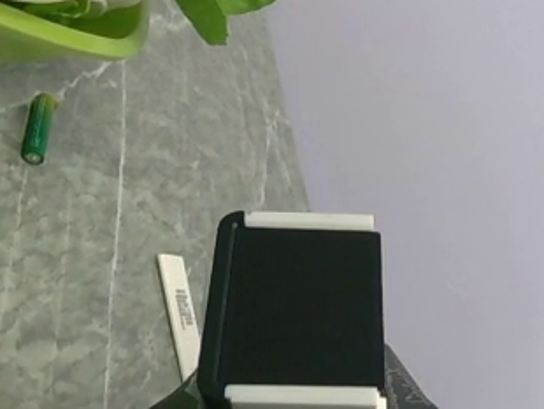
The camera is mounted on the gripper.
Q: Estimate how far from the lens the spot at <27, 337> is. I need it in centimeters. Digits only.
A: 32.2
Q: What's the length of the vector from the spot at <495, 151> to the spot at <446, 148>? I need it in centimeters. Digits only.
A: 5.9
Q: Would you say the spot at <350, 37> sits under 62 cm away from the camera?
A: No
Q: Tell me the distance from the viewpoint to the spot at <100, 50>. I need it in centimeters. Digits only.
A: 30.7
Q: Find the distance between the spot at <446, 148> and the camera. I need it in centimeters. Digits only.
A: 82.8
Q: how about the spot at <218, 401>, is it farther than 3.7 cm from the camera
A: Yes
